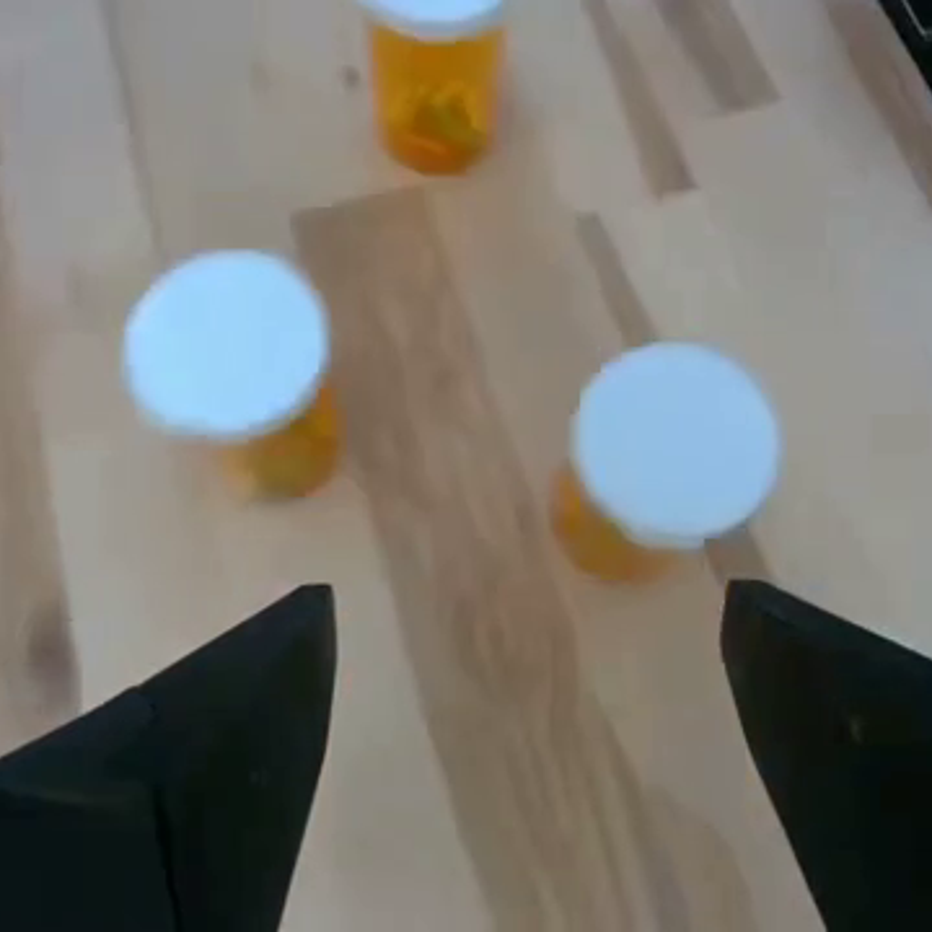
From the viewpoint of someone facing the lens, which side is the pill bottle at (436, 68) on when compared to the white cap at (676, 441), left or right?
right
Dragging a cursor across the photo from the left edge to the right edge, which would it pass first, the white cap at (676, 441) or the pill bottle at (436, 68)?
the pill bottle
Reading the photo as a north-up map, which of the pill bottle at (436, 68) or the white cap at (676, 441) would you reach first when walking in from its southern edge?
the white cap
